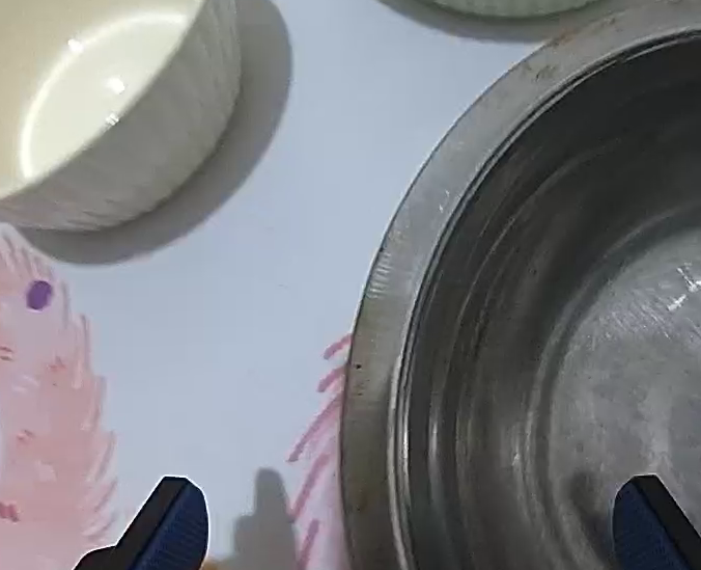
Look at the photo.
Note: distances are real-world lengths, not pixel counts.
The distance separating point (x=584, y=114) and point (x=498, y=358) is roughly 0.053 m.
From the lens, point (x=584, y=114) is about 0.118 m away.
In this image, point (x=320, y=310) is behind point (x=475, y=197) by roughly 0.053 m.
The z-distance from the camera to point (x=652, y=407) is 0.141 m.
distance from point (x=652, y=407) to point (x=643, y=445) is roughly 0.010 m
